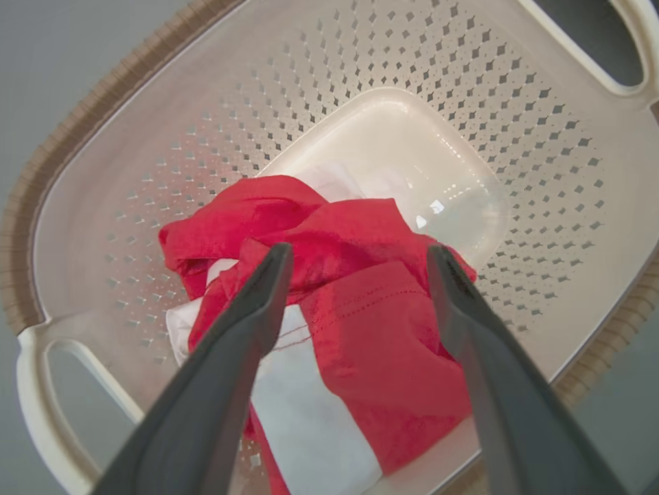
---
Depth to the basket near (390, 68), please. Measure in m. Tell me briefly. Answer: Estimated at 0.249 meters.
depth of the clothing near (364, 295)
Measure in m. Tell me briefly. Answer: Maybe 0.152 meters.
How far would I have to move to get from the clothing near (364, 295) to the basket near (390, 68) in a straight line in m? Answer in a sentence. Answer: It's about 0.189 meters.
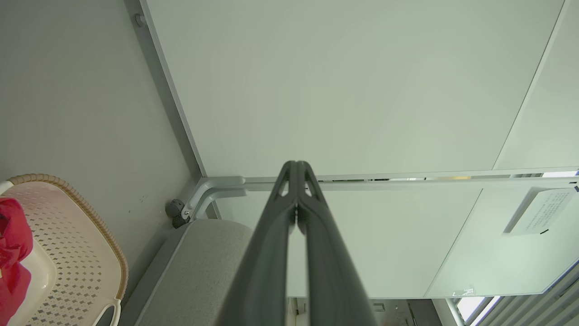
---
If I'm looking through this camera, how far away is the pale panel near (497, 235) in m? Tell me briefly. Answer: About 1.001 meters from the camera.
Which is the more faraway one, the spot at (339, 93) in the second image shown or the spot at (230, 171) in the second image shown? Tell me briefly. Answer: the spot at (230, 171) in the second image shown
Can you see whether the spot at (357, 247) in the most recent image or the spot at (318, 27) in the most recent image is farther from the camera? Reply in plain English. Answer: The spot at (357, 247) in the most recent image, by depth.
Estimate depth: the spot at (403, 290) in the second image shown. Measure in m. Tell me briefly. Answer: Depth: 1.308 meters.
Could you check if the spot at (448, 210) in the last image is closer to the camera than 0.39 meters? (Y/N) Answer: N
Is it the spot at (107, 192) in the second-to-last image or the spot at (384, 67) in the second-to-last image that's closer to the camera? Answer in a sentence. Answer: The spot at (107, 192) in the second-to-last image is in front.
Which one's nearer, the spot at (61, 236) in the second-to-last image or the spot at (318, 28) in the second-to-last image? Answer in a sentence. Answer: I'd say the spot at (61, 236) in the second-to-last image.
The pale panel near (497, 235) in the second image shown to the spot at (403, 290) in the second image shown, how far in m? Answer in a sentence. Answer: That's roughly 0.611 meters.
